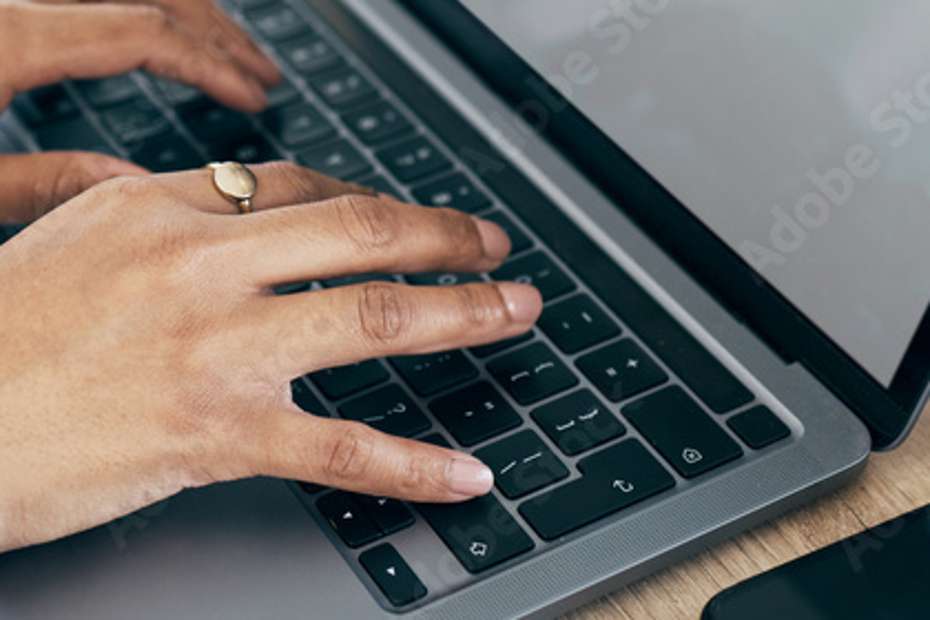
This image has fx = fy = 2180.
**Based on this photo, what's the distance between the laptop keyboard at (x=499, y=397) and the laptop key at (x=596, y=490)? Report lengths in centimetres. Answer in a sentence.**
I get 3 centimetres.

